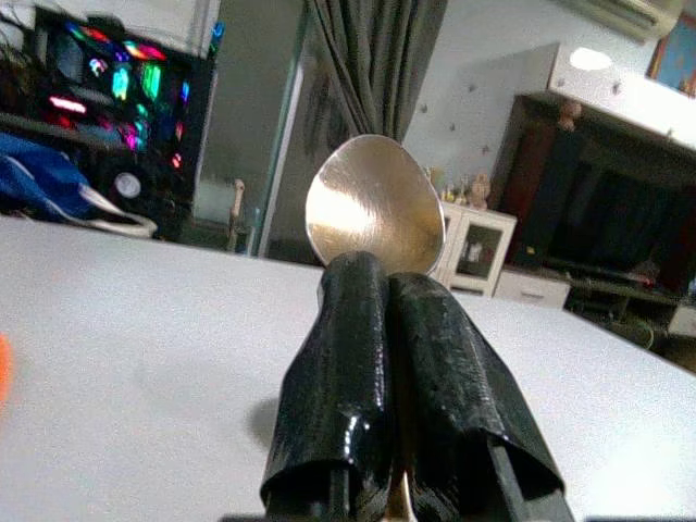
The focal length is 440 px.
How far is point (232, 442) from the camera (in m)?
0.312
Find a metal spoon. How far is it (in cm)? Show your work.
Position in the image: (373, 201)
Edge pixels: (307, 194), (442, 210)
Size in the image = √((442 - 307)² + (210 - 194)²) = 136 px
Actual size ≈ 4.1 cm
Distance = focal length × actual size / size in the image = 440 × 4.1 / 136 = 13.3 cm
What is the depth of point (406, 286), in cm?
8.5
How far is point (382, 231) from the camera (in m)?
0.129
